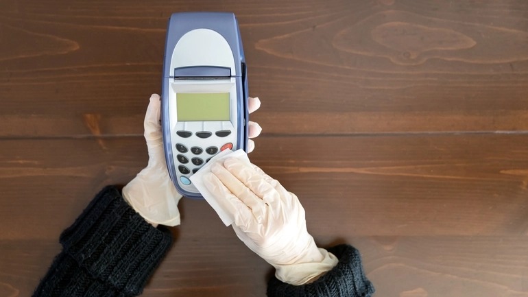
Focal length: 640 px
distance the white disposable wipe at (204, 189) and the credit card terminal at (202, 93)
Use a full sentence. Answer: A straight line from the white disposable wipe at (204, 189) to the credit card terminal at (202, 93) would be 103 mm long.
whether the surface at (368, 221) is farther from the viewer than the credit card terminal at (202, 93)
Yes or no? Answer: Yes.
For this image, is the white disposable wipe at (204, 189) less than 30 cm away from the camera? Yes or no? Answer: No.
